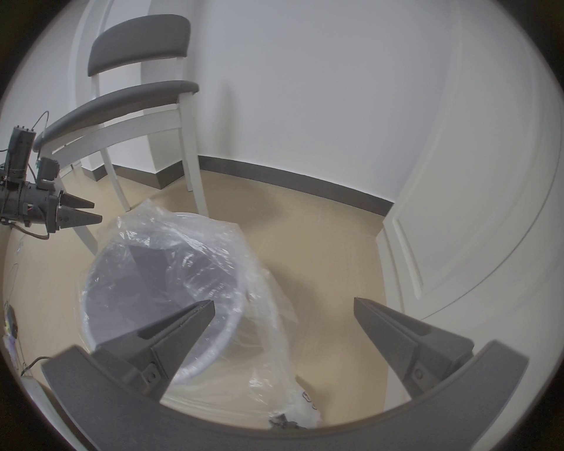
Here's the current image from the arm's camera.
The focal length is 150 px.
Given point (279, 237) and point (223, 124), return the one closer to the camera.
Point (279, 237)
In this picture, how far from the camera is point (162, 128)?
8.5in
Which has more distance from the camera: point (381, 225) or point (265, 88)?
Point (381, 225)
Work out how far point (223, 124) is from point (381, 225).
36.8in
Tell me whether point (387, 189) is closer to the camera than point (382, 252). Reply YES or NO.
NO
